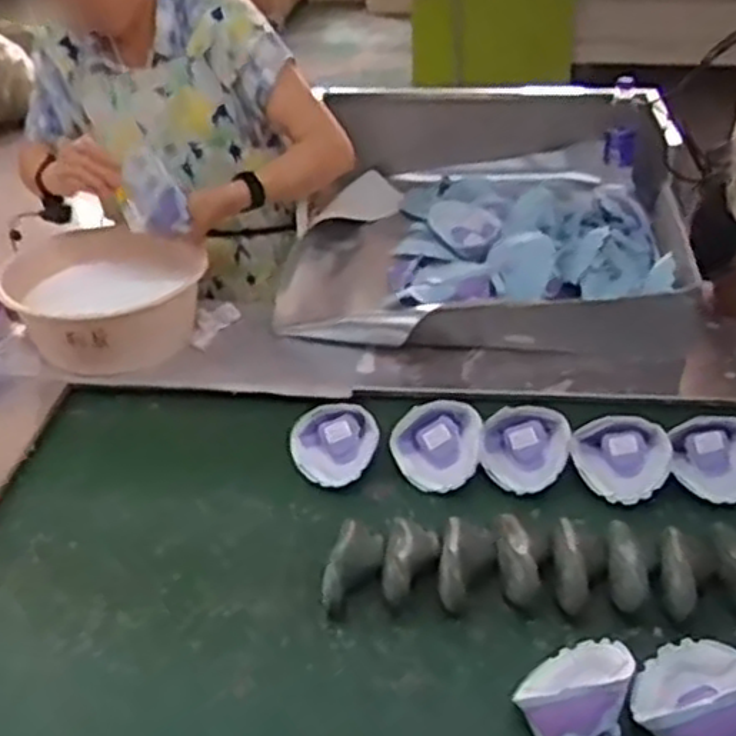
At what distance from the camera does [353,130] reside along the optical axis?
2176 mm

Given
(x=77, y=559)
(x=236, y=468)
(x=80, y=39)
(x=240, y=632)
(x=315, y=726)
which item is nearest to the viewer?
(x=315, y=726)

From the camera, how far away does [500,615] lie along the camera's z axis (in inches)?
39.15

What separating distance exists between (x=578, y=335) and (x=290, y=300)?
1.554 feet

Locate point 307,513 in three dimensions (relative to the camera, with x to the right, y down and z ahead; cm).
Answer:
(-7.7, 19.0, 116.3)

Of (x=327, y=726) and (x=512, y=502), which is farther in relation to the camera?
(x=512, y=502)

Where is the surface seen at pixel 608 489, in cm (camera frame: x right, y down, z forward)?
(31.1, 15.7, 113.7)

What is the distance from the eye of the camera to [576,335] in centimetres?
139.9

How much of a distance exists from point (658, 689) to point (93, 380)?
2.987 feet

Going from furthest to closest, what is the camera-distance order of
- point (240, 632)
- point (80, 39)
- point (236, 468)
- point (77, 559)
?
point (80, 39), point (236, 468), point (77, 559), point (240, 632)

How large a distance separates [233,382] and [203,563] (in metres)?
0.38

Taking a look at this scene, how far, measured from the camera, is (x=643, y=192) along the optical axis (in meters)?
1.86

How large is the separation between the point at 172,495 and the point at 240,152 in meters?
0.64

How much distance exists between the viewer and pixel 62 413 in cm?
134.1

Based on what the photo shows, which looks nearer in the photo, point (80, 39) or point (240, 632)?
point (240, 632)

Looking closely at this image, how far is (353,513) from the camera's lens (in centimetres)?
116.5

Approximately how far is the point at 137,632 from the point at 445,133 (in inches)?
55.56

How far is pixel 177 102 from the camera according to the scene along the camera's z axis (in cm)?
151.3

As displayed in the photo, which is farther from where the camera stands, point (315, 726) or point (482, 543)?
point (482, 543)

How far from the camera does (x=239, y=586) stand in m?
1.07

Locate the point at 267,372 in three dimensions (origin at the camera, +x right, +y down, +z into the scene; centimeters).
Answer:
(-15.3, 0.9, 141.6)

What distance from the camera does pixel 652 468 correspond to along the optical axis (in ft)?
3.78

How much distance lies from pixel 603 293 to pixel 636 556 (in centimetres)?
58.1
